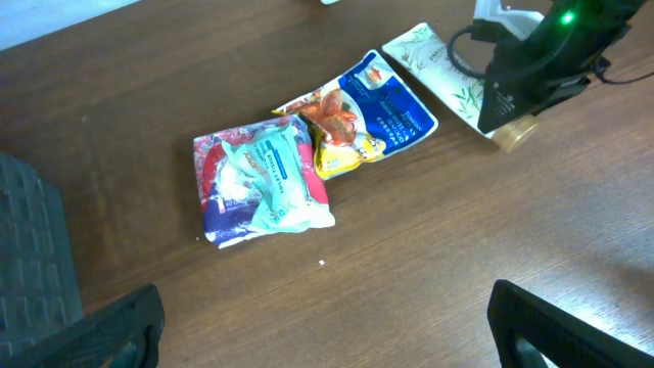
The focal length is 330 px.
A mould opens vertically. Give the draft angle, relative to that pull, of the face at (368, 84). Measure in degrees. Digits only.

74

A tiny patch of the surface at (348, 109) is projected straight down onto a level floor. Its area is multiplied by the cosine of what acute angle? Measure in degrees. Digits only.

13

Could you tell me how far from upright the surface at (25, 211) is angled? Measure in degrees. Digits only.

9

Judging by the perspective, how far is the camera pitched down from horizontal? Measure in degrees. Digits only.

73

